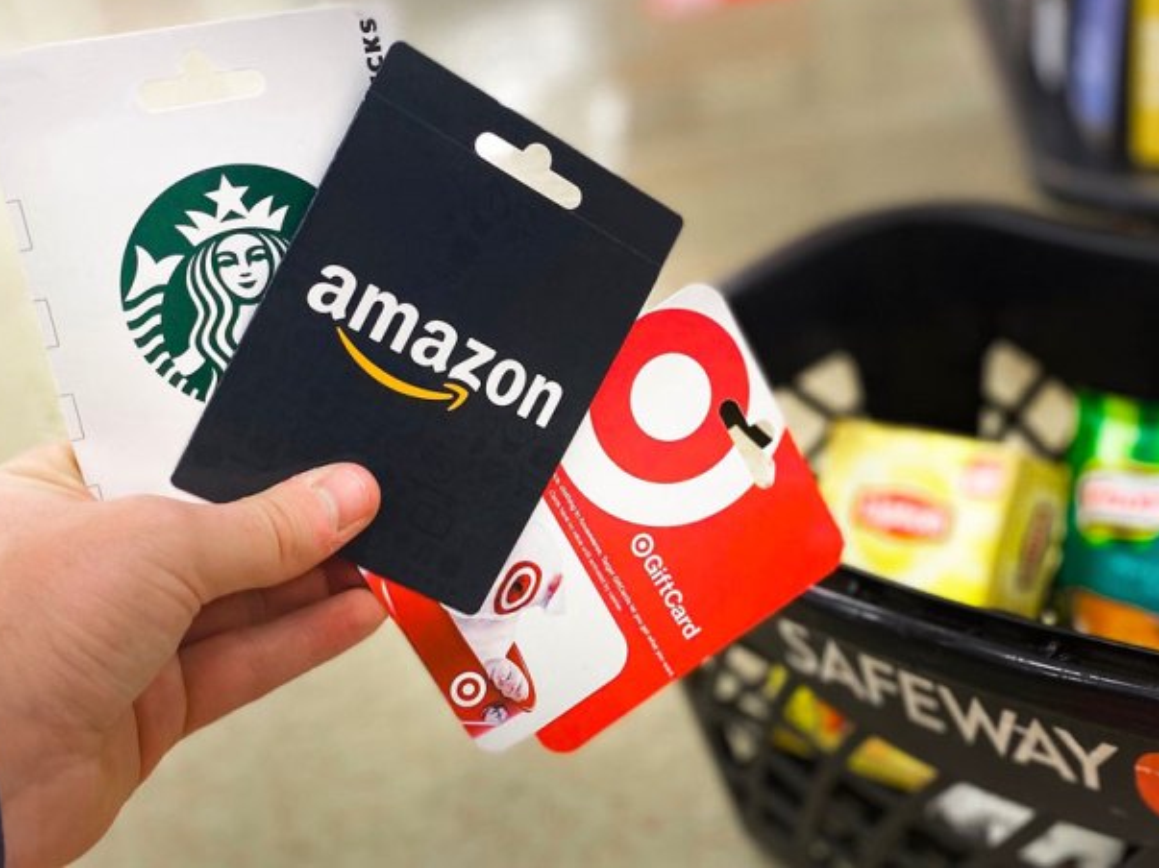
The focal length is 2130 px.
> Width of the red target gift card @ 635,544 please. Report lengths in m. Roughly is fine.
roughly 0.07 metres
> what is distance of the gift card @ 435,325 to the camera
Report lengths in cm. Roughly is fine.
62 centimetres from the camera.
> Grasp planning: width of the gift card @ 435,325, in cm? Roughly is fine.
Close to 10 centimetres.
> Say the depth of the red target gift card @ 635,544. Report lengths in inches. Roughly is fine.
The red target gift card @ 635,544 sits about 26 inches away.
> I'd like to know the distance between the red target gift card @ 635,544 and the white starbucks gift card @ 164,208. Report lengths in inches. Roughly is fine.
Somewhere around 7 inches.
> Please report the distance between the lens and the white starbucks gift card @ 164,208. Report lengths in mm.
Somewhere near 608 millimetres.
